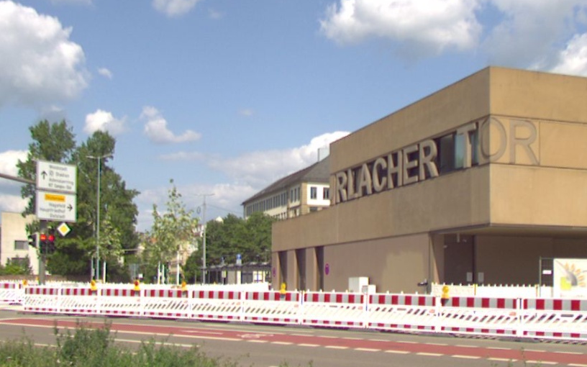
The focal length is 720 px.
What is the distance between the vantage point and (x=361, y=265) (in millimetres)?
30002

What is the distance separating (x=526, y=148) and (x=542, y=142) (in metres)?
0.59

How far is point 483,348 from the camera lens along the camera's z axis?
1489cm

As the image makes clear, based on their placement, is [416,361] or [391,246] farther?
[391,246]

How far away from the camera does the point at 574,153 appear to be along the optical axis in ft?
74.9

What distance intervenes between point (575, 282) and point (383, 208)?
7.93 m

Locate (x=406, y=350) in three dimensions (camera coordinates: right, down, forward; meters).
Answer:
(2.33, 3.31, 14.48)

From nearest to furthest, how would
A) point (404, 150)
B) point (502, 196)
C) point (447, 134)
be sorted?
1. point (502, 196)
2. point (447, 134)
3. point (404, 150)

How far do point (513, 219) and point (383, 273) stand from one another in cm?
742

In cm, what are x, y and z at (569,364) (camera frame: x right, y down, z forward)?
(475, 303, 1222)

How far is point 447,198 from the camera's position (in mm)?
23919

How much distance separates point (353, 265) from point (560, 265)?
9.75m

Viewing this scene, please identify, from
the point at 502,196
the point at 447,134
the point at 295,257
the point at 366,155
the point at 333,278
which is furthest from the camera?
the point at 295,257

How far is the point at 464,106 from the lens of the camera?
23.2m

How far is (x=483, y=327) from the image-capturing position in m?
20.7

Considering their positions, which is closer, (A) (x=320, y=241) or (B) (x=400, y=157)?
(B) (x=400, y=157)

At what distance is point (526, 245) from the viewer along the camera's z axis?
26078mm

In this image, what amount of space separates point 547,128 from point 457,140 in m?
2.83

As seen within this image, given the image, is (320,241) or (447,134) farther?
(320,241)

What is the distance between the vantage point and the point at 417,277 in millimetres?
25411

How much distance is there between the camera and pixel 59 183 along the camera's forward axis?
98.1 feet

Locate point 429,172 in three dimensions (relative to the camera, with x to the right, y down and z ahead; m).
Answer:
(4.73, -0.35, 25.13)

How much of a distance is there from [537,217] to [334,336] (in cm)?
805
